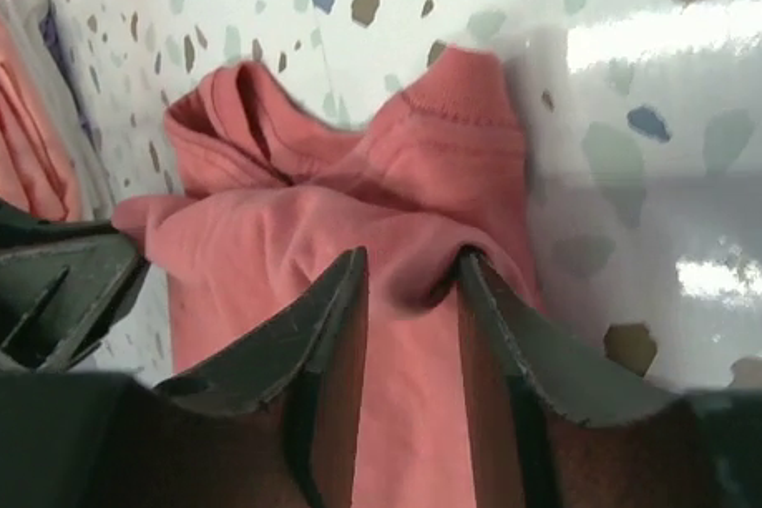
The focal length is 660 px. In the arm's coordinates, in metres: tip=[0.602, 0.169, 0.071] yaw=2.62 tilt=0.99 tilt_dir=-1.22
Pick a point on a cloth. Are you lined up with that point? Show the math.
Cloth: at (288, 191)
Going straight down, the gripper lands at: (442, 251)
Offset right in the image ~ -0.076 m
Offset up in the image ~ -0.004 m
Image right, in the arm's axes = (cos(yaw), sin(yaw)) = (cos(2.62), sin(2.62)) = (-0.867, 0.498)
Image up, in the arm's axes = (-sin(yaw), cos(yaw)) = (-0.498, -0.867)
Move = offset right * image right + offset up * image up = -0.076 * (-0.867, 0.498) + (-0.004) * (-0.498, -0.867) = (0.068, -0.034) m
Goal = tip + move = (0.602, 0.169) + (0.068, -0.034) = (0.670, 0.135) m
Distance to move = sqrt(0.068**2 + (-0.034)**2) = 0.076 m
Lined up (within 0.02 m)? 0.076 >= 0.02, so no
